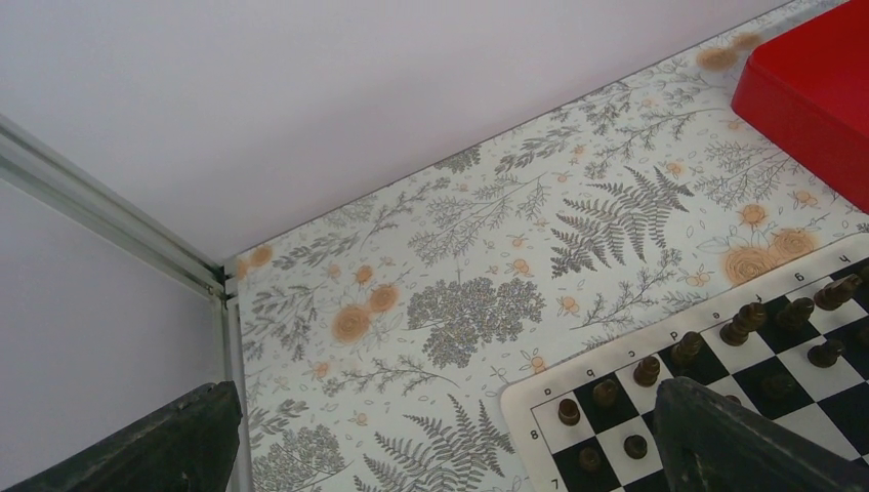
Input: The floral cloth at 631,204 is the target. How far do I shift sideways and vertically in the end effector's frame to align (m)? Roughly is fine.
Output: 0.18 m to the right, then 0.07 m down.
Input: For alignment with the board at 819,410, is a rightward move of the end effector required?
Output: Yes.
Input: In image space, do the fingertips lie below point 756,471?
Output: No.
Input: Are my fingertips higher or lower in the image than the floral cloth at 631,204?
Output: Lower.
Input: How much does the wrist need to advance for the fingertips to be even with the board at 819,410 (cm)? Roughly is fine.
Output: Around 16 cm.
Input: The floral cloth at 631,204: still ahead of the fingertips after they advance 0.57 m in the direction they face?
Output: No.
